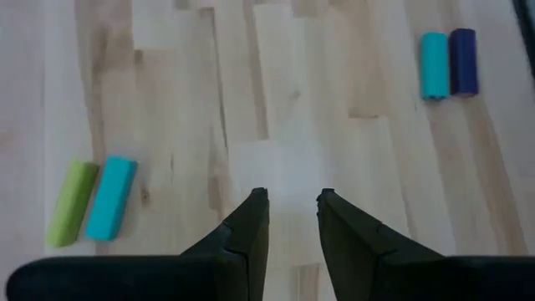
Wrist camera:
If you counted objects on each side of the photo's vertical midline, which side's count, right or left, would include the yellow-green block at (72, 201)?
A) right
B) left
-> B) left
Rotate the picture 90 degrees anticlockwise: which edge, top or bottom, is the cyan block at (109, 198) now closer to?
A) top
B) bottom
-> B) bottom
